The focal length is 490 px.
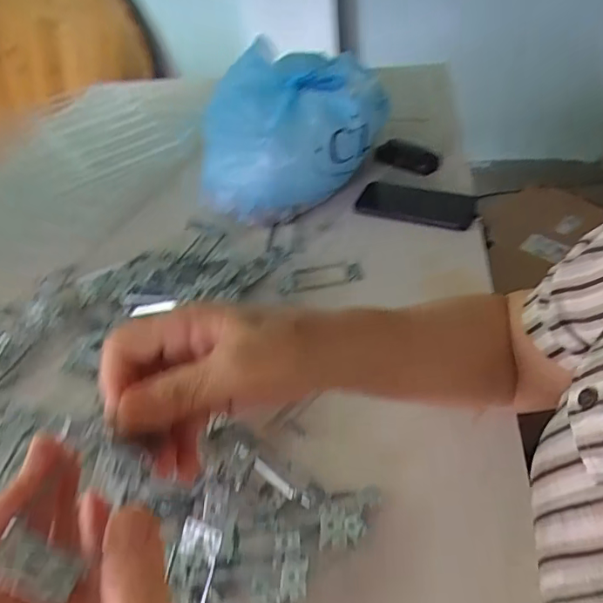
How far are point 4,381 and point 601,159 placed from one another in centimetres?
206.4

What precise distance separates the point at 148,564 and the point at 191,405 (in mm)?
83

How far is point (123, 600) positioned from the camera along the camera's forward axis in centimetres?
18.4

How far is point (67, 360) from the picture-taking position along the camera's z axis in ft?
1.760

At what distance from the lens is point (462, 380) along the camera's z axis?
1.268 feet

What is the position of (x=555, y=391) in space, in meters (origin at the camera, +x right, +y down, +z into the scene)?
(0.206, 0.073, 0.395)

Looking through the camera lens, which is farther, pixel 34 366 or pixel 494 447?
pixel 34 366

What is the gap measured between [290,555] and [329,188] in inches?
19.59

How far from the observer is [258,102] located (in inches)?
27.61

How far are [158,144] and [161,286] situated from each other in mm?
327

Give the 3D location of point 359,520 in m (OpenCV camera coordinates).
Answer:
(0.046, 0.176, 0.390)

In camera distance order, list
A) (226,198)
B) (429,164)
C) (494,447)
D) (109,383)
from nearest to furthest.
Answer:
(109,383) < (494,447) < (226,198) < (429,164)

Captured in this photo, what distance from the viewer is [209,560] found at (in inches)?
13.77

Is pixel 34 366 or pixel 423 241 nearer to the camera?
pixel 34 366

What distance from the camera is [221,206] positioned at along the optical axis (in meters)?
0.715

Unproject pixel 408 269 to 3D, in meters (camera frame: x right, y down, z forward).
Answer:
(0.138, -0.041, 0.631)

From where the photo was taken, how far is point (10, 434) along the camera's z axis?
47.1 centimetres

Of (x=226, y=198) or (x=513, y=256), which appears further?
(x=513, y=256)

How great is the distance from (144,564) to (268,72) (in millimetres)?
699

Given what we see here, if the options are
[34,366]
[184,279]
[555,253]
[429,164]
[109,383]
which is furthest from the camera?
[555,253]

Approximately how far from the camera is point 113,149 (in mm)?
829

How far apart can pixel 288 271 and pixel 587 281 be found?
1.234 feet

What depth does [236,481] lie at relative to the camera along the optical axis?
0.414 meters
